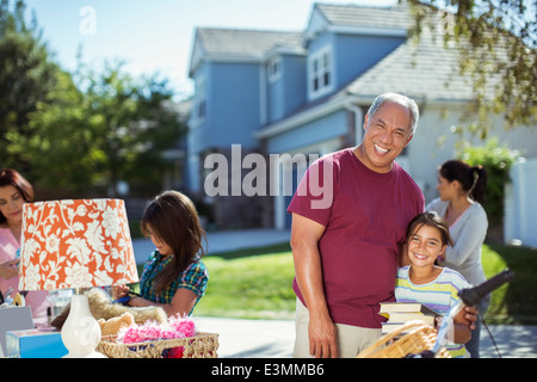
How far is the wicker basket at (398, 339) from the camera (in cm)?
231.4
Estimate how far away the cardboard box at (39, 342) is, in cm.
274.8
